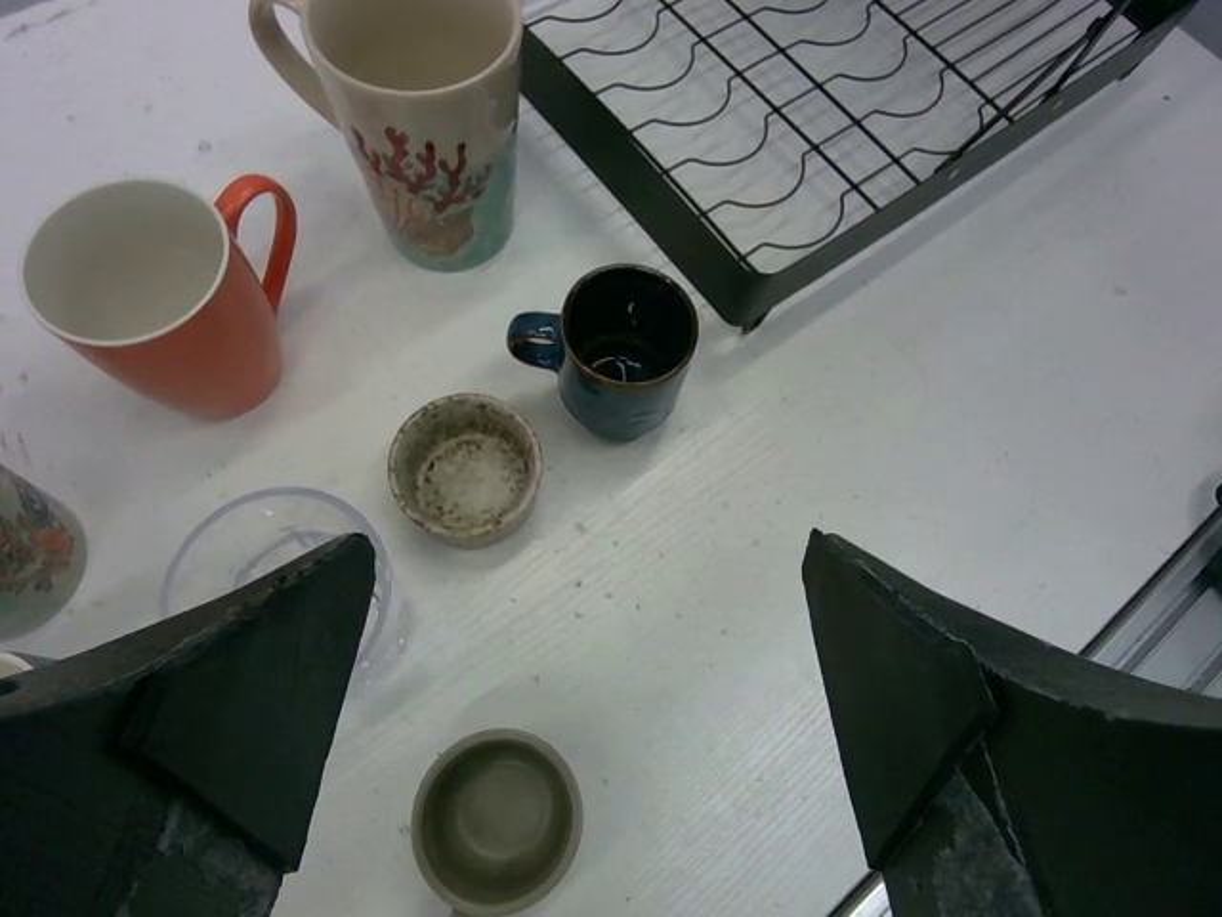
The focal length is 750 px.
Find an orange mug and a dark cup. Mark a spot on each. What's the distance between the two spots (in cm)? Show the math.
Orange mug: pixel (142, 277), depth ≈ 33.5 cm
Dark cup: pixel (617, 344), depth ≈ 39.4 cm
Offset in the image plane ≈ 21.7 cm
Depth offset = 39.4 − 33.5 = 5.9 cm
Total distance = √(offset in the image plane² + depth offset²) = √(21.7² + 5.9²) = 22.5 cm
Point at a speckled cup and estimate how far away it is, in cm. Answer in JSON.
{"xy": [464, 469], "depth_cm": 38.1}
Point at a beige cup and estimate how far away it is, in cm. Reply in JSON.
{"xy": [413, 77], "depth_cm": 37.1}
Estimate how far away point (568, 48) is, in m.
0.467
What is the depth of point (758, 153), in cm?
45.3
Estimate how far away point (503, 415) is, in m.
0.365
